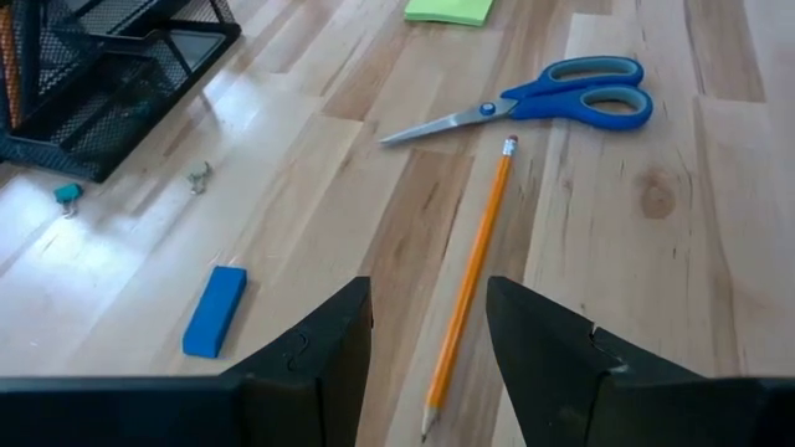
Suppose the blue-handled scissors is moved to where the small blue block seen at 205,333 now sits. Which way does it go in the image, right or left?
left
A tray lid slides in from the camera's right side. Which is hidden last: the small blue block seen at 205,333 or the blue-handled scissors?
the small blue block
